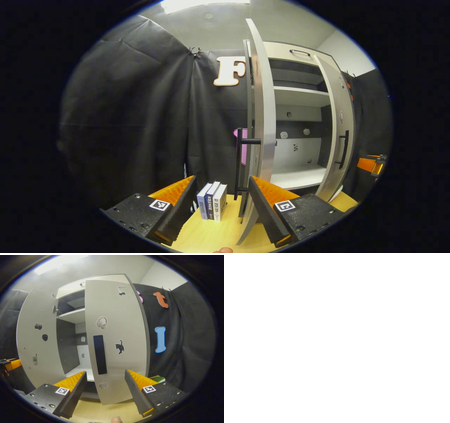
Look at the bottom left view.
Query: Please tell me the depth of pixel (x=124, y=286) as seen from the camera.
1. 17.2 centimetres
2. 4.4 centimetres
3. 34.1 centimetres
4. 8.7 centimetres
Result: 3. 34.1 centimetres
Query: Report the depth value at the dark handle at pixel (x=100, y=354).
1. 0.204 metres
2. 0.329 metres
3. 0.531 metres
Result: 2. 0.329 metres
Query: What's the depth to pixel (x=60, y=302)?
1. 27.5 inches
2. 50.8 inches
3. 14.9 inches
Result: 3. 14.9 inches
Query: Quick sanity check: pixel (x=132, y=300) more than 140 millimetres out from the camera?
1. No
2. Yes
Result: 2. Yes
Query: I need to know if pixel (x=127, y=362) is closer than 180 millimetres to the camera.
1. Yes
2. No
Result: 2. No
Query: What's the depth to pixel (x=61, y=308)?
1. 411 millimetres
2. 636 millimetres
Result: 1. 411 millimetres
